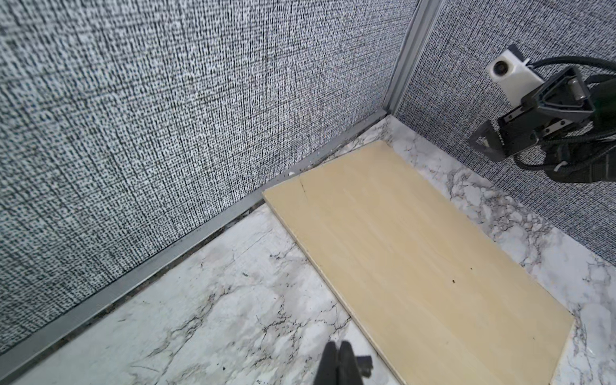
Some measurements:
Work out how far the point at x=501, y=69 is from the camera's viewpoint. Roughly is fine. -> Roughly 34 cm.
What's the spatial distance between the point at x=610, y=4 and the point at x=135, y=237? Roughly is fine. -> Roughly 74 cm.
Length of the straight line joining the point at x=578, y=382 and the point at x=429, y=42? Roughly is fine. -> Roughly 62 cm.
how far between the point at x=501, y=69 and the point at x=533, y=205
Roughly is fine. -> Roughly 39 cm.
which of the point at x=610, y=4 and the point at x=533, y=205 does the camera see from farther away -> The point at x=533, y=205.
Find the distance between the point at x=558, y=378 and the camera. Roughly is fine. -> Roughly 32 cm.
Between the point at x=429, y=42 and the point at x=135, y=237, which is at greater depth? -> The point at x=429, y=42.
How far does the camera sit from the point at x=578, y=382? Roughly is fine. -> Roughly 32 cm.
